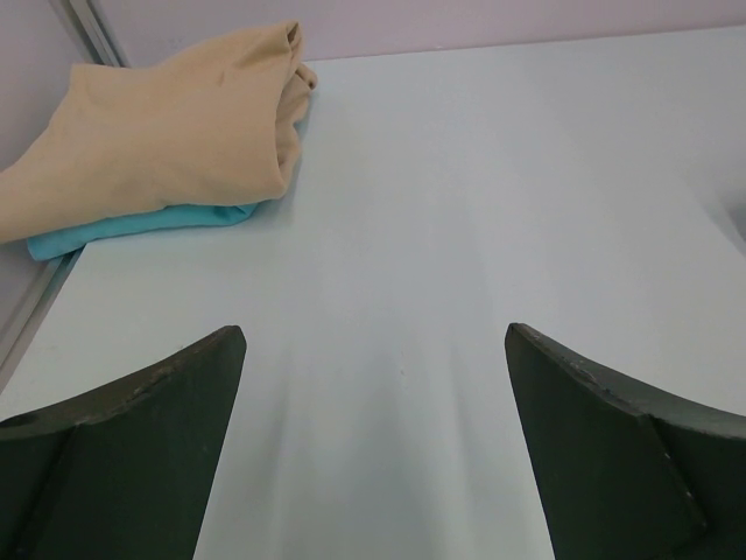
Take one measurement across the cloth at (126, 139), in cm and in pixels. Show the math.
True size ≈ 22.6 cm
Edges: (19, 160), (307, 106)
Apparent size = √((307 − 19)² + (160 − 106)²) = 293 px
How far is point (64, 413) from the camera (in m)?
0.078
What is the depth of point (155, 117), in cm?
31.6
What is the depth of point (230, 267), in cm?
31.5
